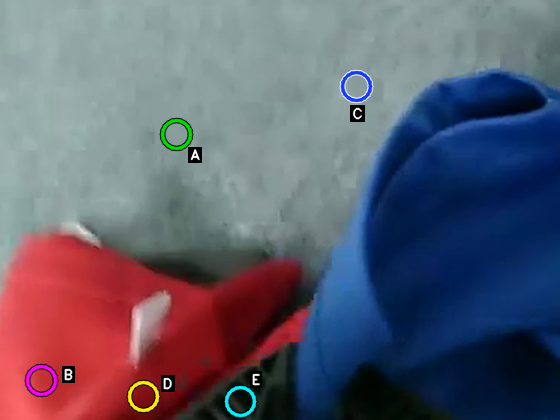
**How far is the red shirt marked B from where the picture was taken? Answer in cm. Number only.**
22.2

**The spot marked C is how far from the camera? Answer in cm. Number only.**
26.4

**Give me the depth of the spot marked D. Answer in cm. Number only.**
17.4

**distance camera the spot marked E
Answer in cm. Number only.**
11.4

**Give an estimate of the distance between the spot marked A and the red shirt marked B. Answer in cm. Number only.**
12.7

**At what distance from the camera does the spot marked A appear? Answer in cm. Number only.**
31.0

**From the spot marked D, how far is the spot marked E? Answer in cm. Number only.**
6.8

